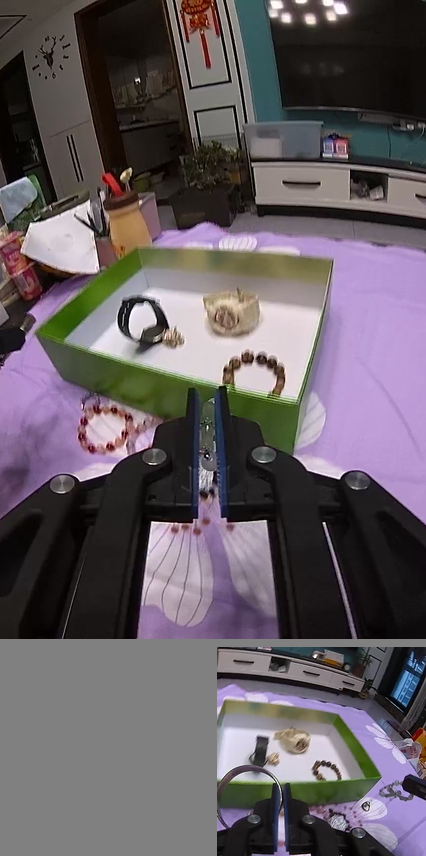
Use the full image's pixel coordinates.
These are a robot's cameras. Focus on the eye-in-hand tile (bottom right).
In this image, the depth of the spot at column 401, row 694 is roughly 2.763 meters.
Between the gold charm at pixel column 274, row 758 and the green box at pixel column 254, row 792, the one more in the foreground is the green box.
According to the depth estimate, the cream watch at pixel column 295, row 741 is 0.322 meters from the camera.
